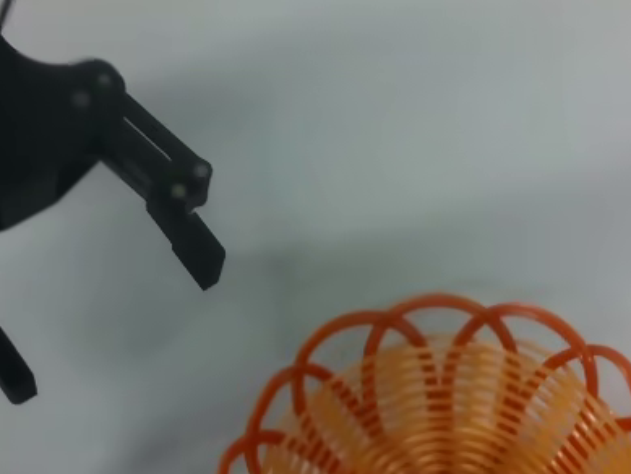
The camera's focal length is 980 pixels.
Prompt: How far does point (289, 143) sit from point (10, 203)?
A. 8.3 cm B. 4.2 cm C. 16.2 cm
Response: C

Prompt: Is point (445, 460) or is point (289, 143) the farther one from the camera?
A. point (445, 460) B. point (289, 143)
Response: B

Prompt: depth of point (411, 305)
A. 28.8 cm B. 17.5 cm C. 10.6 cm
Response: A

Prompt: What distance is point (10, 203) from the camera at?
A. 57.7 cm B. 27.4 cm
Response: B

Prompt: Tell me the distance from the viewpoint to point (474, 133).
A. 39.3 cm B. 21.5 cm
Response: A

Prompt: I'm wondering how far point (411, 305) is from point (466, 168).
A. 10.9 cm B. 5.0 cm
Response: A

